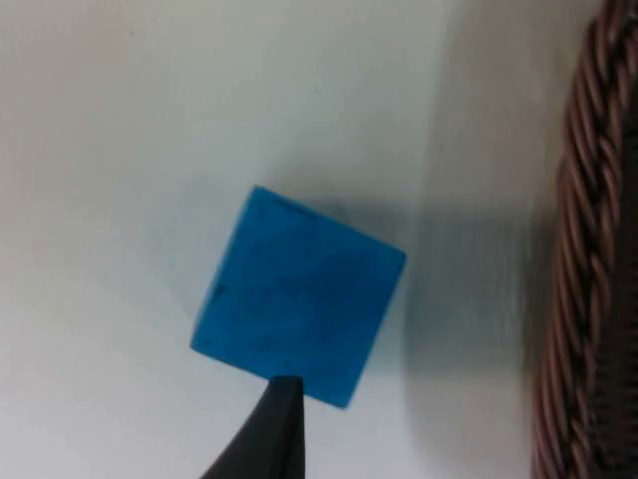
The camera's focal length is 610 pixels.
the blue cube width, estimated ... 4.9 cm
